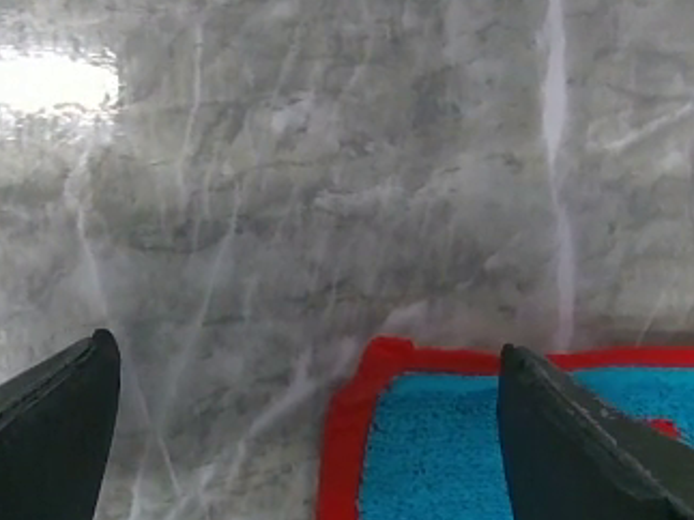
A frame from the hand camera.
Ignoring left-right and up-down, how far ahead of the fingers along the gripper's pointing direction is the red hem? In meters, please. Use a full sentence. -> Only counting the approach direction, the red hem is forward of the fingertip plane by 0.010 m.
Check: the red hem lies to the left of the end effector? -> no
